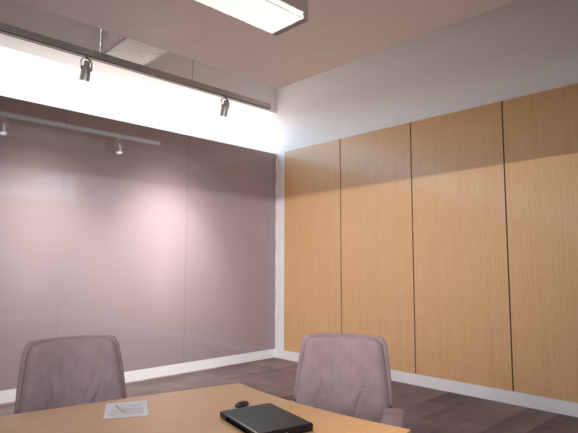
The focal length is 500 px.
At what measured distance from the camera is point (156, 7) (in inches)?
134

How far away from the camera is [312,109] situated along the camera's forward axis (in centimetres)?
713

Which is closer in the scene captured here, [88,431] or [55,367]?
[88,431]

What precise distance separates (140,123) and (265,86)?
206cm

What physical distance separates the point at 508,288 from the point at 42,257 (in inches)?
188

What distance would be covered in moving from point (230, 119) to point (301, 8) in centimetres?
545

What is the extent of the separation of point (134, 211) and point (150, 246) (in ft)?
1.54

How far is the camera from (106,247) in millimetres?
5695

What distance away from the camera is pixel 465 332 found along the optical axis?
17.3ft

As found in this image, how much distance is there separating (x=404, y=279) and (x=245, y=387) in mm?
3750

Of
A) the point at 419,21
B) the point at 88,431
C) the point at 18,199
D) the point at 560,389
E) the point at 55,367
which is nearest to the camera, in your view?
the point at 88,431

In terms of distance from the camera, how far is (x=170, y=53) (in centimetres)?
646

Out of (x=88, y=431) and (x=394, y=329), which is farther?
(x=394, y=329)

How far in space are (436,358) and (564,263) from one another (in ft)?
5.56

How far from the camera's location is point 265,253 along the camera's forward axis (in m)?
7.35

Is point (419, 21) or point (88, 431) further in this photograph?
point (419, 21)

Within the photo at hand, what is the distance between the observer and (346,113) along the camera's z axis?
21.9ft

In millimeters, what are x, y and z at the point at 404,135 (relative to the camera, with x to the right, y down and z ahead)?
(1380, -969, 5986)

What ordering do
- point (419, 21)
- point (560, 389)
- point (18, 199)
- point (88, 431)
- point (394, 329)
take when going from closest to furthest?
point (88, 431), point (419, 21), point (560, 389), point (18, 199), point (394, 329)

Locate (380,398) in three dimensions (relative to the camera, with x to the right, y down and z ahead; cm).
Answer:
(48, 96, 263)

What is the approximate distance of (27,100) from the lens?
5520 millimetres

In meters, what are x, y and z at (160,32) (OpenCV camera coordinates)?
(-0.97, -1.39, 3.78)

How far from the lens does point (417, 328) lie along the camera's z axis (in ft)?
18.6
